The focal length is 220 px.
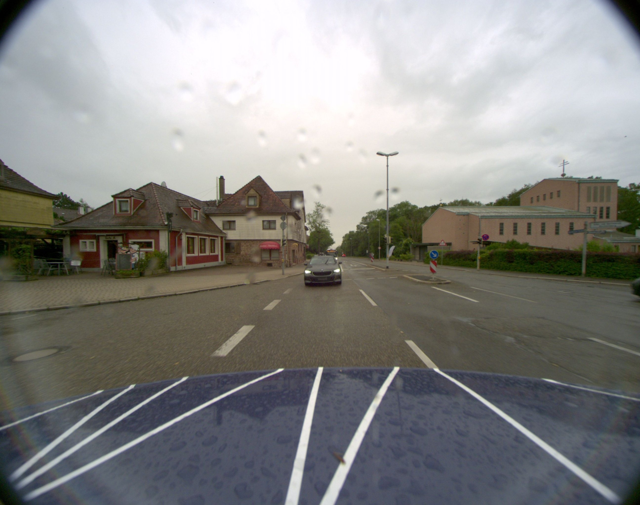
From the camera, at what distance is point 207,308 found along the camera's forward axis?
7422 mm

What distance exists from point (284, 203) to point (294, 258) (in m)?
7.69

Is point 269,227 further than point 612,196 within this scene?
No

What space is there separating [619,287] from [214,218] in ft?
103

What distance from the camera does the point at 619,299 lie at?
841 centimetres

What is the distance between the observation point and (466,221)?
146ft

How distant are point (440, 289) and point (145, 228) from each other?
61.8ft

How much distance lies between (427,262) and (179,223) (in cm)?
3217

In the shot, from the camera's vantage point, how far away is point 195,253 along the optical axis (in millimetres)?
20229

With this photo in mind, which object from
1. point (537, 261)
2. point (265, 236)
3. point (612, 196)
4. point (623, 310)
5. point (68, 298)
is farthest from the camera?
point (612, 196)

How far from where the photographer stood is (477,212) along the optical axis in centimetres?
4466

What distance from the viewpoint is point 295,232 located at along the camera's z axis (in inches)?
1087

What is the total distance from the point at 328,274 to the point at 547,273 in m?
16.8

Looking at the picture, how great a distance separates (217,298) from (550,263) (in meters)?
21.5

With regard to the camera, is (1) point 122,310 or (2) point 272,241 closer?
(1) point 122,310

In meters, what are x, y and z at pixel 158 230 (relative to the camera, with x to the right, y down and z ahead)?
(-11.39, -1.74, 15.72)

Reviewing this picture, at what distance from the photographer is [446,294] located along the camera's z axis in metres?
8.50

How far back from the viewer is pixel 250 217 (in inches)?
1001

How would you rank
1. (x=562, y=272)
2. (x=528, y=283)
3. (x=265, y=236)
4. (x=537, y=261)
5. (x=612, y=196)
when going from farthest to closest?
(x=612, y=196)
(x=265, y=236)
(x=537, y=261)
(x=562, y=272)
(x=528, y=283)

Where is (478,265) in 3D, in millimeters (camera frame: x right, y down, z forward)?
(16013, 1117, 22937)

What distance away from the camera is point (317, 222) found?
142ft

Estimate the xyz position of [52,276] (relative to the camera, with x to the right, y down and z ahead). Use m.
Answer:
(-15.99, 1.30, 13.36)
